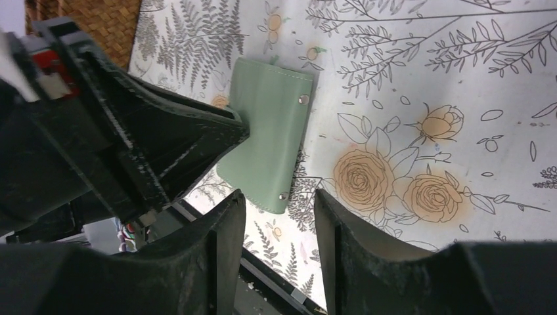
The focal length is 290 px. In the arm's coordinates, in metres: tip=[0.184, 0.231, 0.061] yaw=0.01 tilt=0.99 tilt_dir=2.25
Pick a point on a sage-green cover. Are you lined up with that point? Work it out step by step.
Sage-green cover: at (267, 88)
Where the gripper would land if lowered vertically: (337, 178)
Offset right in the image ≈ -0.048 m
Offset up in the image ≈ 0.060 m
Image right, in the arm's axes = (cos(yaw), sin(yaw)) = (cos(0.01), sin(0.01)) = (1.000, 0.010)
Image up, in the arm's axes = (-sin(yaw), cos(yaw)) = (-0.010, 1.000)
Move = offset right × image right + offset up × image up = -0.048 × (1.000, 0.010) + 0.060 × (-0.010, 1.000) = (-0.049, 0.060) m
Goal = tip + move = (0.184, 0.231) + (-0.049, 0.060) = (0.135, 0.291) m
Length of the move = √((-0.049)² + 0.060²) = 0.077 m
Lined up (within 0.02 m)? 0.077 ≥ 0.02, so no
